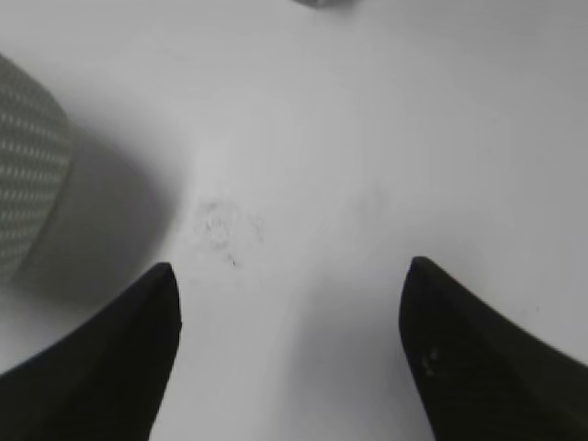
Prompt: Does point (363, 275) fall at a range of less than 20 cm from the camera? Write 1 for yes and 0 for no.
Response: 0

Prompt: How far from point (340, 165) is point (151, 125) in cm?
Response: about 13.5 cm

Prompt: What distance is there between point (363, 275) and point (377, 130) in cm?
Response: about 10.2 cm

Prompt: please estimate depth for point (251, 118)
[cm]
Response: about 31.9 cm

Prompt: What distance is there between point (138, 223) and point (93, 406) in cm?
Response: about 24.8 cm

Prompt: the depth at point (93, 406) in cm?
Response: about 7.3 cm

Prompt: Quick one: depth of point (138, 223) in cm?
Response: about 30.8 cm

